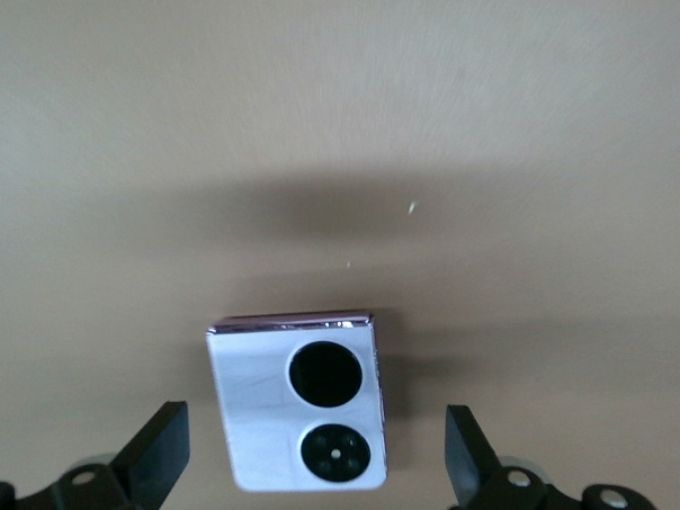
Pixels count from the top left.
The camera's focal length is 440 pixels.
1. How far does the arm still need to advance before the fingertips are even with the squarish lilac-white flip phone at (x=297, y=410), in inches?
1.2 in
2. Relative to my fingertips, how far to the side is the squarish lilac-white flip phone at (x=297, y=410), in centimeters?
left: 1.1 cm
